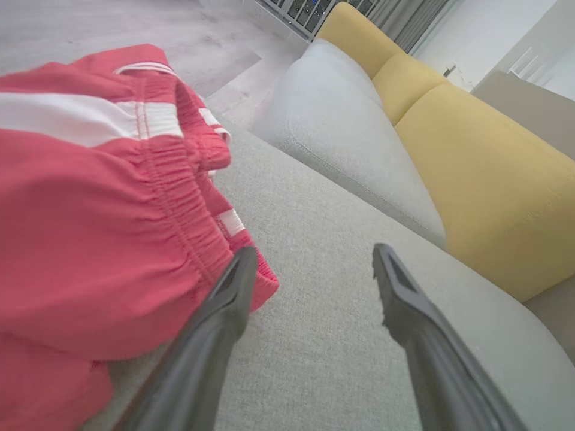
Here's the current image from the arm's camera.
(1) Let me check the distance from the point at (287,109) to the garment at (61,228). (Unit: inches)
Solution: 27.9
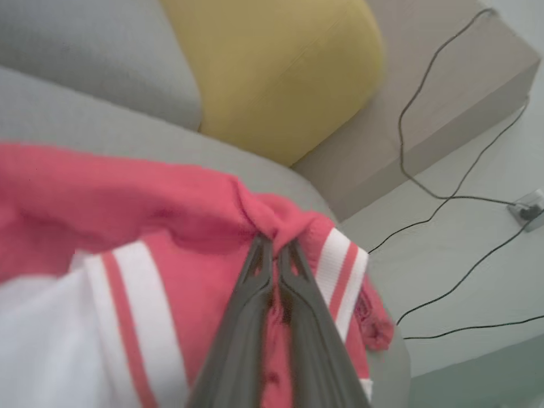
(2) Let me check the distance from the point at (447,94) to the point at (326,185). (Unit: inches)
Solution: 14.1
